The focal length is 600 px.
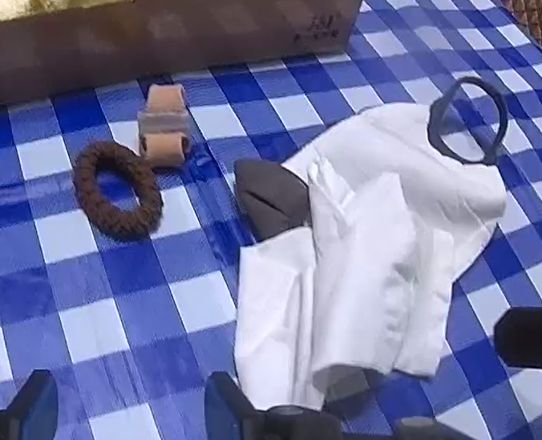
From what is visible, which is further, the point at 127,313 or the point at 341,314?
the point at 127,313

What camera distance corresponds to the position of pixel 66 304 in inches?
10.56

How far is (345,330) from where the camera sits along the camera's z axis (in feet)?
0.75

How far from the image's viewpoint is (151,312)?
0.28 meters

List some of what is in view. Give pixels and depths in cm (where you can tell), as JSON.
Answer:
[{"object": "small pink roll", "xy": [167, 125], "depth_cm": 32.0}, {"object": "cardboard box", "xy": [85, 51], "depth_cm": 32.3}, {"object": "brown hair tie", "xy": [117, 189]}, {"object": "crumpled white cloth", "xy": [374, 228], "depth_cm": 26.8}]

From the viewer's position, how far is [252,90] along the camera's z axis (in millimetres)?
383

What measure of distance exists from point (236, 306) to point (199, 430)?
0.06 meters

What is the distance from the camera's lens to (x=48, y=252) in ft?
0.92

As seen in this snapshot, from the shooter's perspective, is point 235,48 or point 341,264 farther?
point 235,48

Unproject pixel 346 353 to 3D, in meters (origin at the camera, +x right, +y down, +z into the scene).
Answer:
(0.030, 0.050, 0.225)

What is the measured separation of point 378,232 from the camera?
0.27m

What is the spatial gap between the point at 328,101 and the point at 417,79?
0.285ft

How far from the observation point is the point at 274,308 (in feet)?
0.91

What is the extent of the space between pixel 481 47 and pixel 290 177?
28.4cm

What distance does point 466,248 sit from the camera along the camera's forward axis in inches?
13.26

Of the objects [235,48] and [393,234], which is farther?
[235,48]

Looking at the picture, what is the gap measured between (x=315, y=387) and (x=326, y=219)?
0.09 meters

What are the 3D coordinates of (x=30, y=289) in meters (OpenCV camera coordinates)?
(-0.114, 0.033, 0.267)
